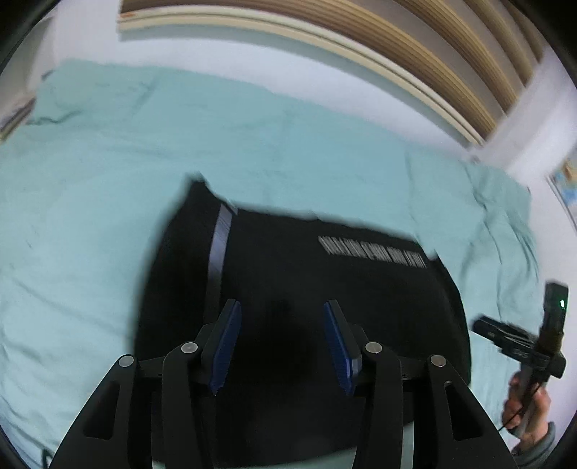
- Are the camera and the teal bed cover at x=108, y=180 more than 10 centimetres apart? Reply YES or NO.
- YES
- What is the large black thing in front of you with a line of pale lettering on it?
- A piece of clothing
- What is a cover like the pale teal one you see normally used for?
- It is normally used to cover a bed.
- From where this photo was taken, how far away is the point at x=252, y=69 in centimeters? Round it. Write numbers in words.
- Forty-six centimetres
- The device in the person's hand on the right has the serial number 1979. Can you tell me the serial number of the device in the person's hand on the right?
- Its serial number is 1979.
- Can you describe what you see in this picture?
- I see a dark piece of clothing lying on a pale teal cloth, with my gripper's fingers at the bottom and a hand holding another gripper at the right.
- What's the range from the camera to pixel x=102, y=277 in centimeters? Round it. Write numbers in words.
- Nineteen centimetres
